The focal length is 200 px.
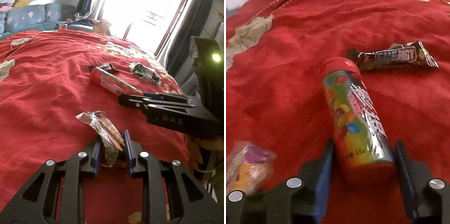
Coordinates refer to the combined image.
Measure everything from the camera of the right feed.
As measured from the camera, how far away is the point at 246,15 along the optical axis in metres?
0.398

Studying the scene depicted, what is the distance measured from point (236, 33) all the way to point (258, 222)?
385 mm

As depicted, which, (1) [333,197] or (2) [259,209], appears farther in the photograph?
(1) [333,197]

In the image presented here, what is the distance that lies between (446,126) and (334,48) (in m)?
0.132

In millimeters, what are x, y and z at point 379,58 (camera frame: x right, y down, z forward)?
(34, -45, 160)

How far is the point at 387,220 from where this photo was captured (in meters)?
0.096

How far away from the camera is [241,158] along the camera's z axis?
12.4 cm

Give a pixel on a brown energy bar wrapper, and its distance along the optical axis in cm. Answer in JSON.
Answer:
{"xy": [393, 57], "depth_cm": 15.7}

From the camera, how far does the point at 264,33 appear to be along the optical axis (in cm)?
28.8

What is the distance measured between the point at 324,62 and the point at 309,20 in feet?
0.441

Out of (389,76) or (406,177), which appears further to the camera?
(389,76)

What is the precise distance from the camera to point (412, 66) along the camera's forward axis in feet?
0.506

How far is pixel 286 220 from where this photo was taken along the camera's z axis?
63 mm

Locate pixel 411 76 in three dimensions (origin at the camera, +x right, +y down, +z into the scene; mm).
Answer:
(60, -29, 152)

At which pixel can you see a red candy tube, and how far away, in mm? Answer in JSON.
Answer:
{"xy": [357, 117], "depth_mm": 116}

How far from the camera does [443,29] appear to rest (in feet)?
0.557

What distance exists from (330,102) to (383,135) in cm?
4.2

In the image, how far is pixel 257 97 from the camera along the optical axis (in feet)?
0.600

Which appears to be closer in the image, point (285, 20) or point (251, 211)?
point (251, 211)
